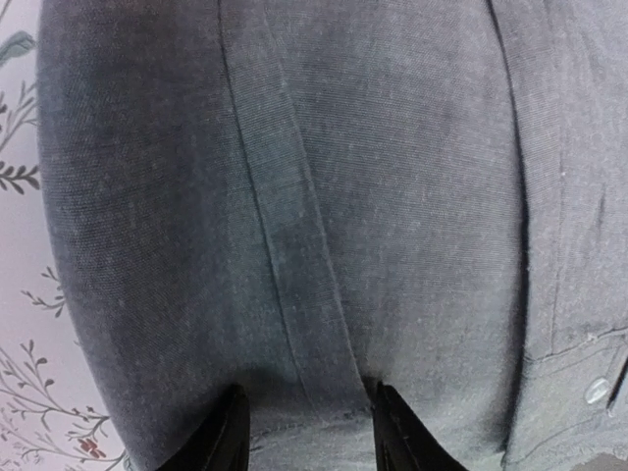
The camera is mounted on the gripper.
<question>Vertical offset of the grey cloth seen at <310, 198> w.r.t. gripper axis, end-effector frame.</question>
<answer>0.061 m up.</answer>
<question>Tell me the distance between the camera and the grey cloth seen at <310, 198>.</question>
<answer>0.076 m.</answer>
